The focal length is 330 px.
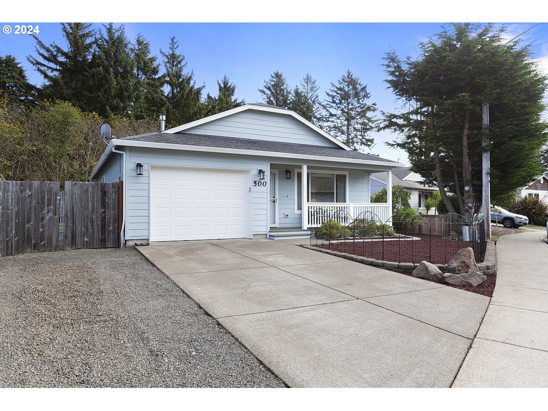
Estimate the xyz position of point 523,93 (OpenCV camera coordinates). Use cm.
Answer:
(873, -390, 1162)

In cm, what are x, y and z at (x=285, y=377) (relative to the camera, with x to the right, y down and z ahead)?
(8, 117, 226)

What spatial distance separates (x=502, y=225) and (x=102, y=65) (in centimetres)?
2599

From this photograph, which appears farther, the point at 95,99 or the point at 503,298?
the point at 95,99

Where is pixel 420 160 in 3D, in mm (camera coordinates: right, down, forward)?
(6144, -1888, 13914)

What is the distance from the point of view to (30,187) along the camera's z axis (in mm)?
7410

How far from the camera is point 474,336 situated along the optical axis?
3.04m

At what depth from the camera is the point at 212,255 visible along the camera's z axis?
7.06 meters

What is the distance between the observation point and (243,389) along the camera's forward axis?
2.15 m

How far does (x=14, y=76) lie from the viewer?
1873cm

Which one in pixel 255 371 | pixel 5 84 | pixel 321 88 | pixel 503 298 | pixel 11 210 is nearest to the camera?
pixel 255 371

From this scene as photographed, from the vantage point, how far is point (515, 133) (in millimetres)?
11586

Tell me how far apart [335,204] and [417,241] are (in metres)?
2.76

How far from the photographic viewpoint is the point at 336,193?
40.3 feet

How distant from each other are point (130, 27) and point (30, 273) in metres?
22.2

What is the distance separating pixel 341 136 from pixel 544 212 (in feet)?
58.9

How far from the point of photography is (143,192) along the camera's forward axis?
8.51 meters

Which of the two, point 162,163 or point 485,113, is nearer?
point 162,163

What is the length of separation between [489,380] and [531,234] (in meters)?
15.2

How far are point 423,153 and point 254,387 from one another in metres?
13.8

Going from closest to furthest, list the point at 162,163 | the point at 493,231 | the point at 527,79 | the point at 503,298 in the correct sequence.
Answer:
the point at 503,298
the point at 162,163
the point at 527,79
the point at 493,231

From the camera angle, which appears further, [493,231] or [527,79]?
[493,231]

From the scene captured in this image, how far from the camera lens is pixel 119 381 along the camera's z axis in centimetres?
218
